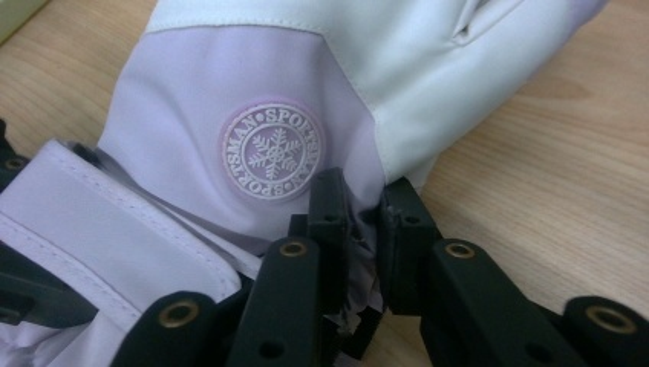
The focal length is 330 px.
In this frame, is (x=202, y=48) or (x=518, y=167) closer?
(x=202, y=48)

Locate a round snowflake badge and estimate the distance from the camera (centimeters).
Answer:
(274,152), 9.2 centimeters

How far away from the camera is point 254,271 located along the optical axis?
3.25 inches

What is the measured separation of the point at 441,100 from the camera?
0.296 feet

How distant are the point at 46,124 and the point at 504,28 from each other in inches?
8.94

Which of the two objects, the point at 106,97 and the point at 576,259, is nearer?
the point at 576,259

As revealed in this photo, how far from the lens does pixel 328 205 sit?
0.08 metres

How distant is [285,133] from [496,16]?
0.06 metres

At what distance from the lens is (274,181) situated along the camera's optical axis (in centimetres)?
9.4

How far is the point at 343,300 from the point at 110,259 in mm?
59

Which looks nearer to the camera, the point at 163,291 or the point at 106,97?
the point at 163,291

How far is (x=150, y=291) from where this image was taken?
80mm

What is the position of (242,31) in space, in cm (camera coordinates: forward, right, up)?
(8.5, -2.1, 3.9)

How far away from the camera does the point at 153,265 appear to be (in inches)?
3.26

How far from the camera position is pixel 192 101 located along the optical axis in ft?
0.29

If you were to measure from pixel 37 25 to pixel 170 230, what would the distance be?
237mm

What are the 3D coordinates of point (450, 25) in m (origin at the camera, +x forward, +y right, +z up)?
(0.087, 0.033, 0.041)

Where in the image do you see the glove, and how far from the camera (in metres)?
[192, 115], 0.090 metres

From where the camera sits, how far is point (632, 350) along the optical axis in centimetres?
4.6
